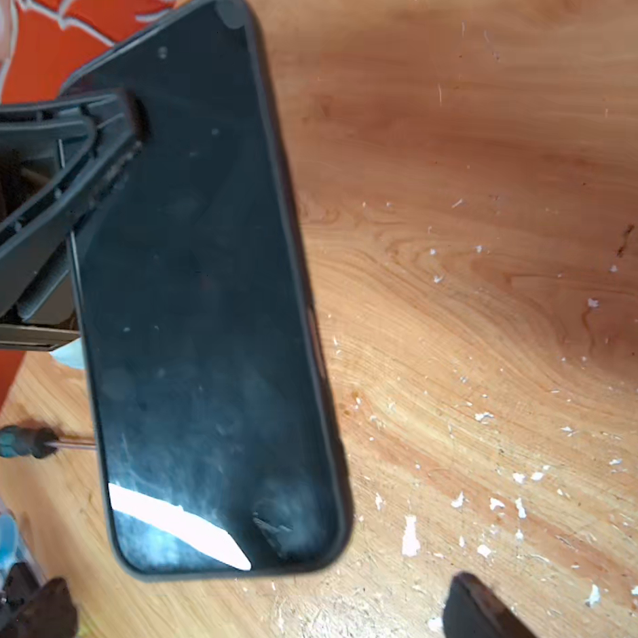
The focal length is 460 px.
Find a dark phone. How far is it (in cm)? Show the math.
Pixel: (206, 374)
Edges: (159, 22), (238, 572)
Size in pixels = sqrt((238 - 159)^2 + (572 - 22)^2) = 556 px
Real size ≈ 14.2 cm
Depth = focal length * real size / size in pixels = 460 * 14.2 / 556 = 11.7 cm
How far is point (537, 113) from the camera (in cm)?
26.9
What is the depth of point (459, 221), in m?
0.28
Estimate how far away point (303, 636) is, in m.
0.28
